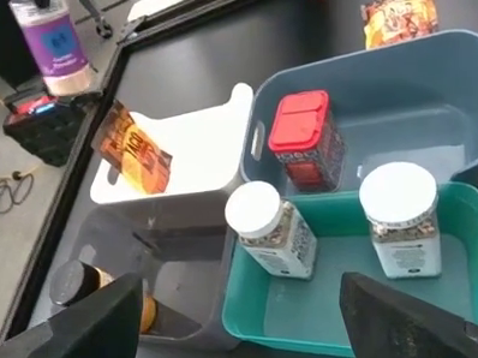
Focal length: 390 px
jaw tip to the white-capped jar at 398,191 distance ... 18.6 cm.
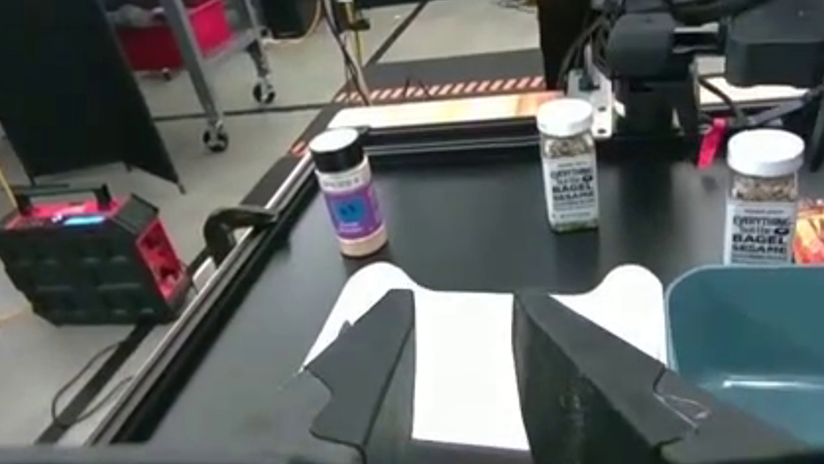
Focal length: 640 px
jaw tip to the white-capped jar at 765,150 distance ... 38.3 cm.
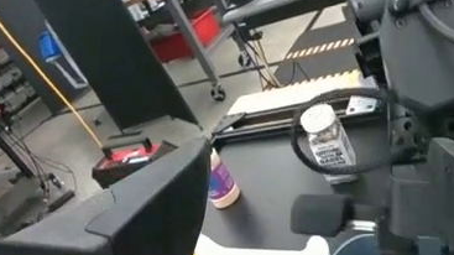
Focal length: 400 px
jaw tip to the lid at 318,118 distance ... 42.4 cm.
